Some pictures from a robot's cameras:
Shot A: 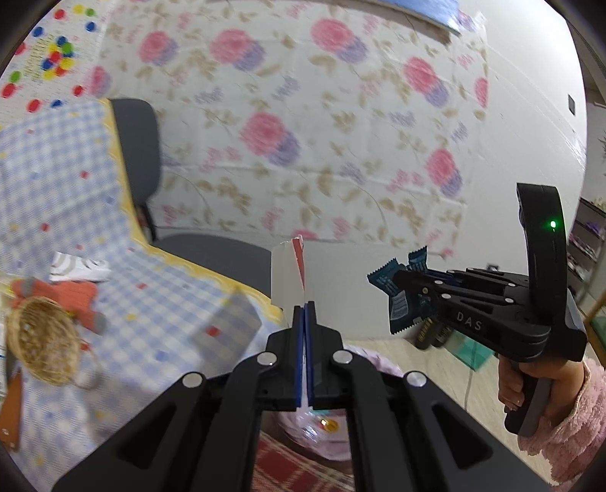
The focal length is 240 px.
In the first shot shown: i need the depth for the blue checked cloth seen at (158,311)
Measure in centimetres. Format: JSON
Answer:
{"result_cm": 26.7}
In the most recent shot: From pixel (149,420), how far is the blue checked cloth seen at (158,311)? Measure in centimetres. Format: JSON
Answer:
{"result_cm": 27.7}
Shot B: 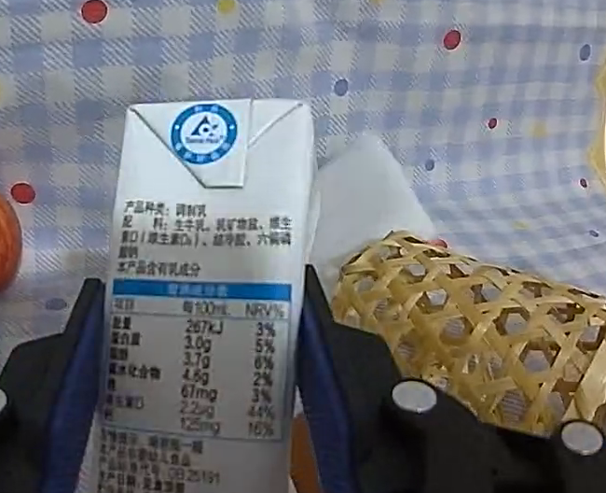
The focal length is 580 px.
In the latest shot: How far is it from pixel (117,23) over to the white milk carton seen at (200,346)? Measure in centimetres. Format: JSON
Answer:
{"result_cm": 21.4}
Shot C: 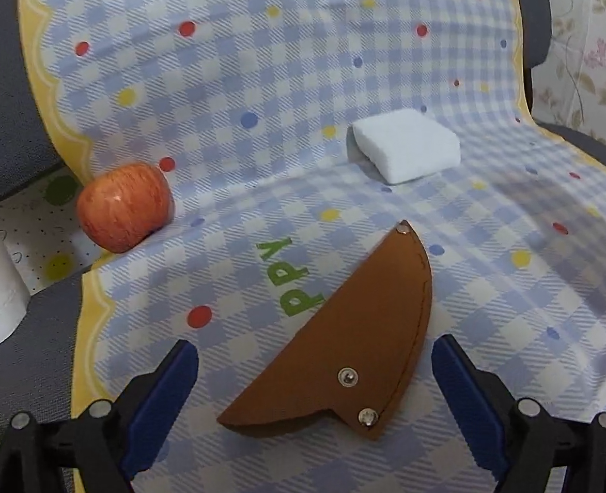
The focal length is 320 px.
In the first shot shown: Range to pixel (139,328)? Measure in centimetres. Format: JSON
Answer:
{"result_cm": 23.0}
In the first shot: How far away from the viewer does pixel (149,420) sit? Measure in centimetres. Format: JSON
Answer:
{"result_cm": 4.0}
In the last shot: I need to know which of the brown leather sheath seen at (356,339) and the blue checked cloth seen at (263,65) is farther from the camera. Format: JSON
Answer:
{"result": "blue checked cloth"}
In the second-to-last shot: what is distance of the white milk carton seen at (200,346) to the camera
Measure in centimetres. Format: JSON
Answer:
{"result_cm": 10.4}
